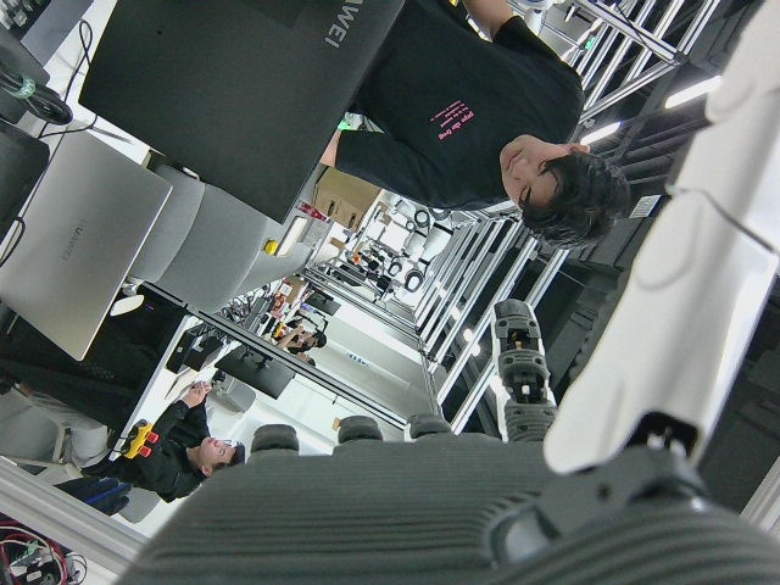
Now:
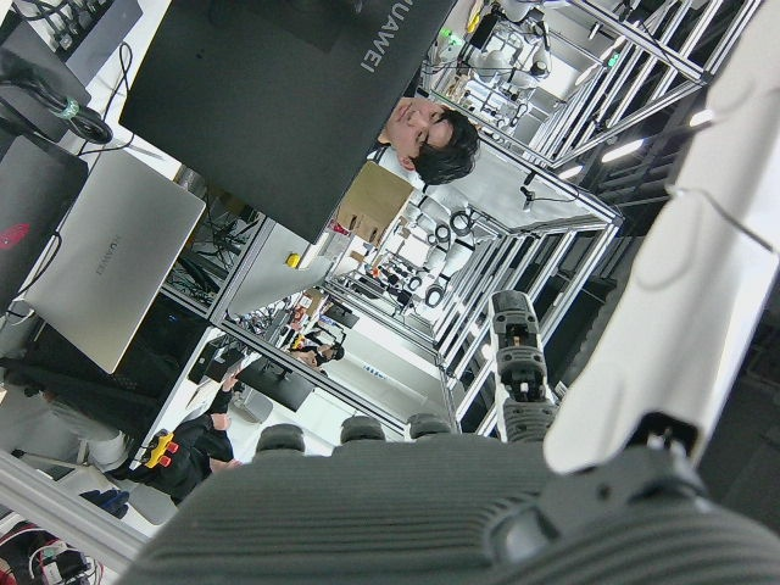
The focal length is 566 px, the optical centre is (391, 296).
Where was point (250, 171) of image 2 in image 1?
[215, 150]
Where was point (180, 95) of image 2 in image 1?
[142, 73]
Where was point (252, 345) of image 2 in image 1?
[232, 333]
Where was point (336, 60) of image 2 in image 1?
[301, 35]
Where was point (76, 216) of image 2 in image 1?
[39, 200]
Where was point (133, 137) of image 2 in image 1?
[96, 118]
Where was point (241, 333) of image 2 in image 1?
[220, 321]
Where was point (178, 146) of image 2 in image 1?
[141, 126]
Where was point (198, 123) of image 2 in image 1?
[160, 102]
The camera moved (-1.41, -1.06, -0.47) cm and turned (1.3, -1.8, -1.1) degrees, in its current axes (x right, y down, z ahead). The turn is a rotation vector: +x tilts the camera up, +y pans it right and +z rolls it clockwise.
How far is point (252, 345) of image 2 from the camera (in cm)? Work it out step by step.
Same point in image 1: (232, 333)
Lens distortion: small
Corrected for the turn = (232, 333) rotated by (-1.3, 1.8, 1.1) degrees = (250, 343)
Parallax in x = 250 - 252 = -2 px, too small to triangulate
Estimated depth ≈ 230.7 cm
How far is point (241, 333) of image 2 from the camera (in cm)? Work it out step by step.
Same point in image 1: (220, 321)
Lens distortion: small
Corrected for the turn = (220, 321) rotated by (-1.3, 1.8, 1.1) degrees = (238, 331)
Parallax in x = 238 - 241 = -3 px, too small to triangulate
Estimated depth ≈ 228.8 cm
